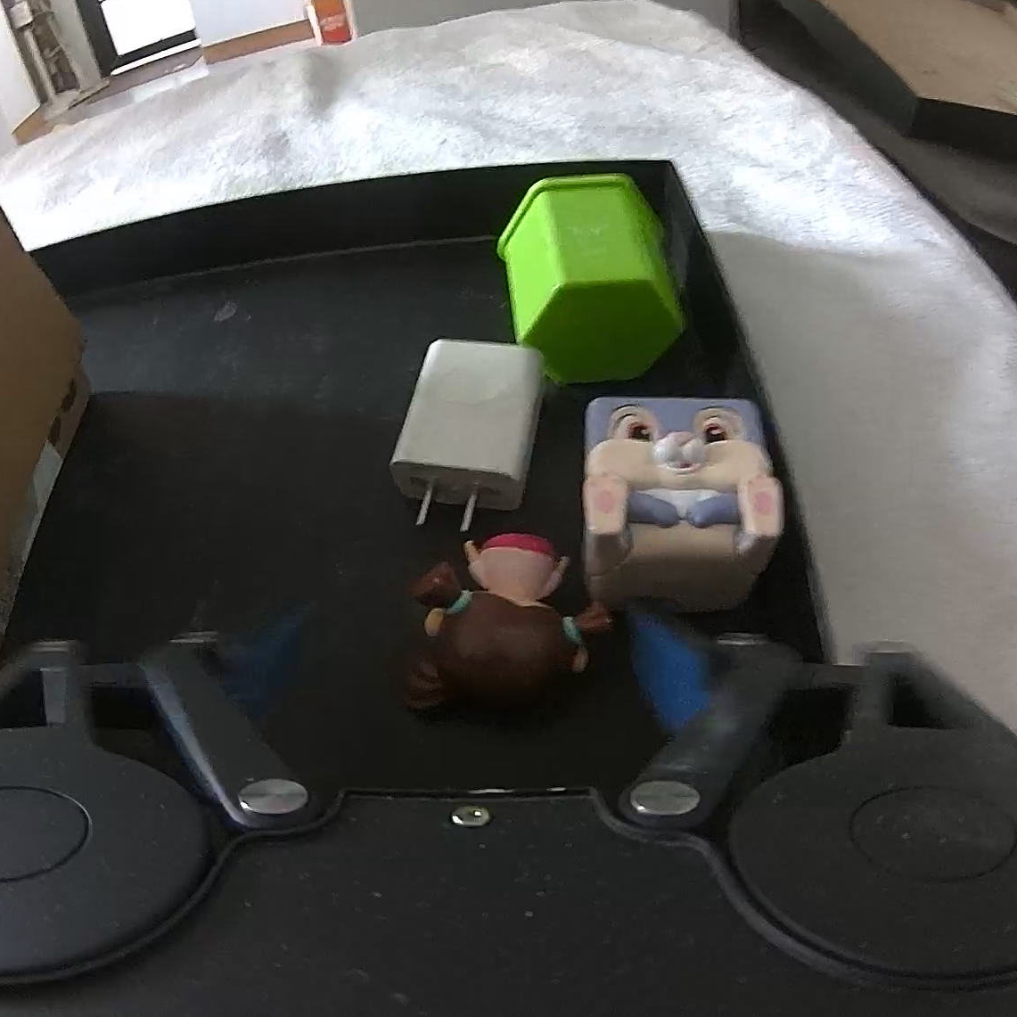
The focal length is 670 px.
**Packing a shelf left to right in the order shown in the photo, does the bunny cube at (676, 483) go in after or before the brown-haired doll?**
after

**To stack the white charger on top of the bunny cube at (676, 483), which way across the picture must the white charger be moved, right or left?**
right

